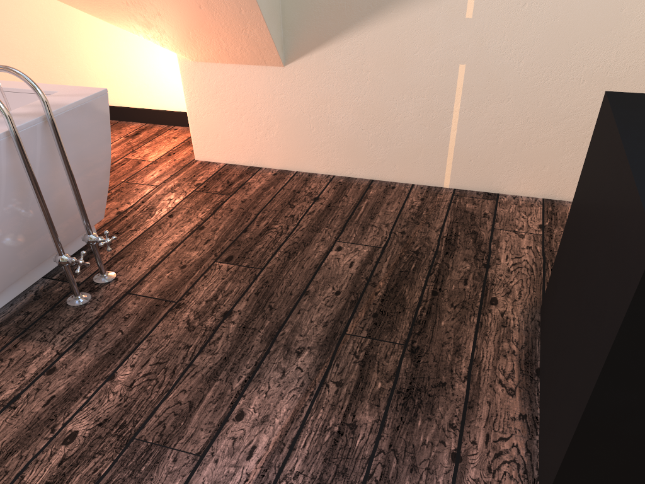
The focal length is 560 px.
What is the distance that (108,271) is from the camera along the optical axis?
223 centimetres

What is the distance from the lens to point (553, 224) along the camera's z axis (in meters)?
2.51

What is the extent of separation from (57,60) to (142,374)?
2936mm

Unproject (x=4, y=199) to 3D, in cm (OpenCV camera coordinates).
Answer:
(-100, -20, 176)

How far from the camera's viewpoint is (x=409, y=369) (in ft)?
5.72

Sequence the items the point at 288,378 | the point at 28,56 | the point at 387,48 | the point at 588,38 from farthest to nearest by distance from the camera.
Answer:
the point at 28,56 > the point at 387,48 > the point at 588,38 > the point at 288,378

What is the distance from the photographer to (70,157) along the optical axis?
2.00 meters

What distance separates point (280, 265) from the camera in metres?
2.25

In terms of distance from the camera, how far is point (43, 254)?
2105 mm

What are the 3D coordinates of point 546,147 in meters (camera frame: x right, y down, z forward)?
(1.04, -0.54, 2.58)

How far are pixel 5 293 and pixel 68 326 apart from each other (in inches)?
11.1

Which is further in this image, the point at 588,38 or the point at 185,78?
the point at 185,78

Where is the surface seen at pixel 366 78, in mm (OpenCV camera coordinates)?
(208, -884, 2656)

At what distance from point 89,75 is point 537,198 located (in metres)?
2.98

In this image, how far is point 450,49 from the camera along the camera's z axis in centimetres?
247

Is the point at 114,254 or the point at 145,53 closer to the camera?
the point at 114,254

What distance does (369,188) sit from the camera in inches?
112

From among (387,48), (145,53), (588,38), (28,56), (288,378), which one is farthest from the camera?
(28,56)

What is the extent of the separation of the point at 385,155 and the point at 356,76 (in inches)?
16.5

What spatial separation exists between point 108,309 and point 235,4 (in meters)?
1.40

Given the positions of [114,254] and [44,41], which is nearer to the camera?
[114,254]

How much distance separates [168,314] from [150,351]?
196 millimetres

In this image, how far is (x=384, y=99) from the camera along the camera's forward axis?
2.69m
